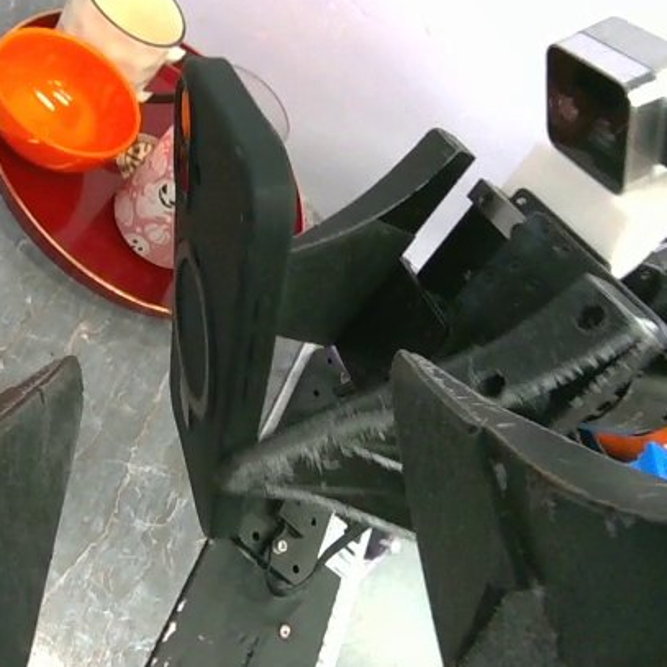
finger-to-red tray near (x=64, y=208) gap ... 14.3in
